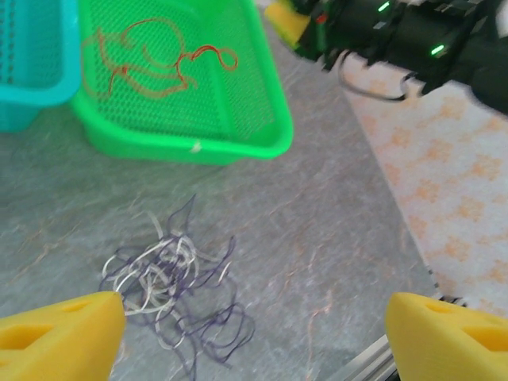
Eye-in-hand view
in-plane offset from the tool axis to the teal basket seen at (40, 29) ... left by 22.0 cm, then up by 8.3 cm
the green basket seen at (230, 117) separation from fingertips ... 40.7 cm
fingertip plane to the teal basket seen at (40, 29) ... 28.4 cm
